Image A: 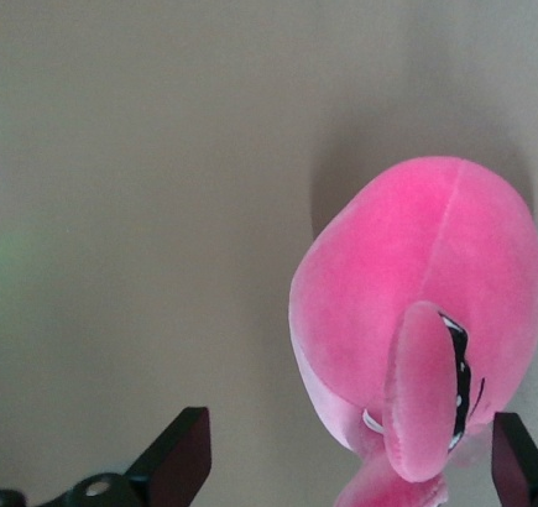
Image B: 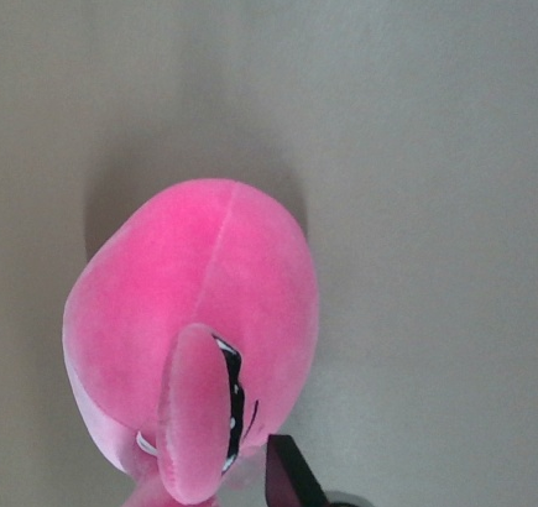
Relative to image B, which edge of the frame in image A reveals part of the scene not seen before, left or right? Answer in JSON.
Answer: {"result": "left"}
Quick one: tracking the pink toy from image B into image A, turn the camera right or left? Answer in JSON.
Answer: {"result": "right"}
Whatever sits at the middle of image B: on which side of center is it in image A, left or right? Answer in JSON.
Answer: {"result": "right"}
